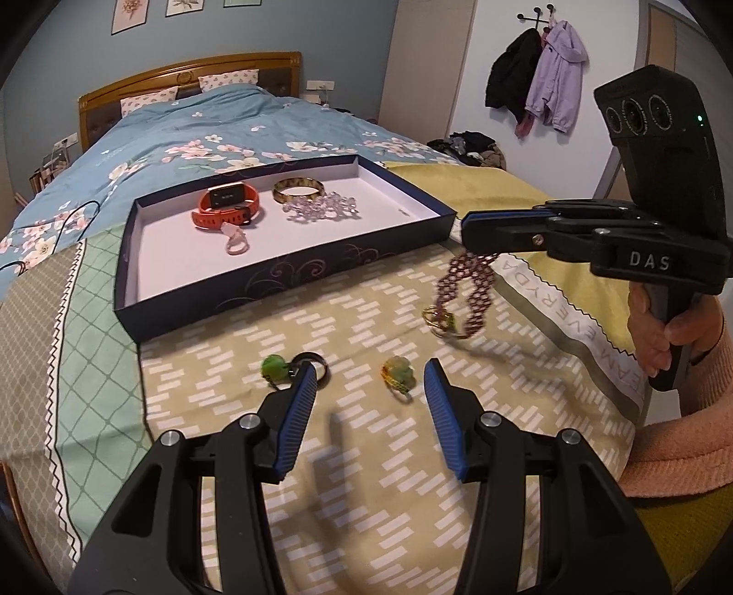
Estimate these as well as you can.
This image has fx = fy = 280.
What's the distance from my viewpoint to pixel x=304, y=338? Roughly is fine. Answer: 17 cm
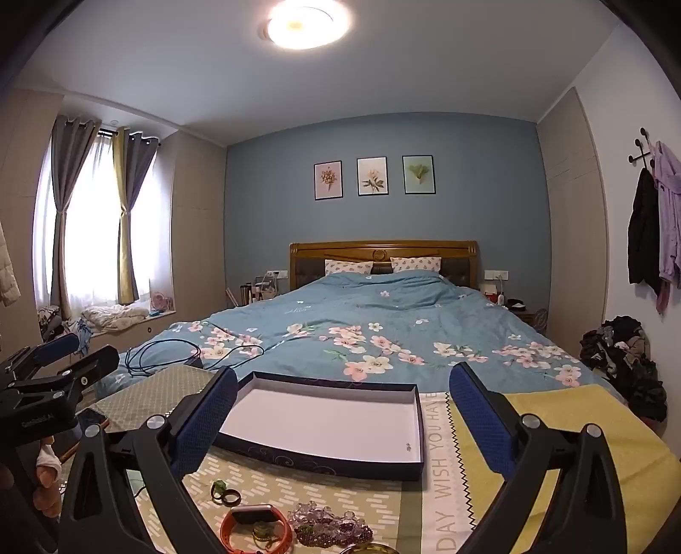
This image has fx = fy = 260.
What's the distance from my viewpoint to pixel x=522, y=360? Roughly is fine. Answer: 68 cm
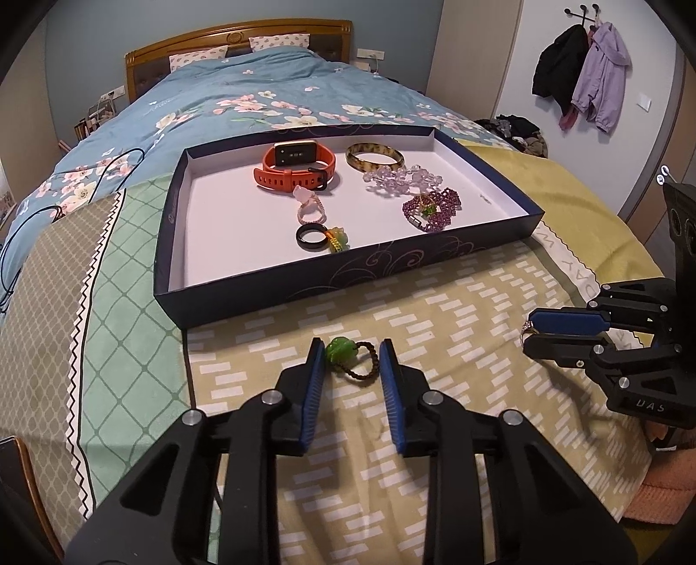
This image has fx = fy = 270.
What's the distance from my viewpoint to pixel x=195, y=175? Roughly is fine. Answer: 22 cm
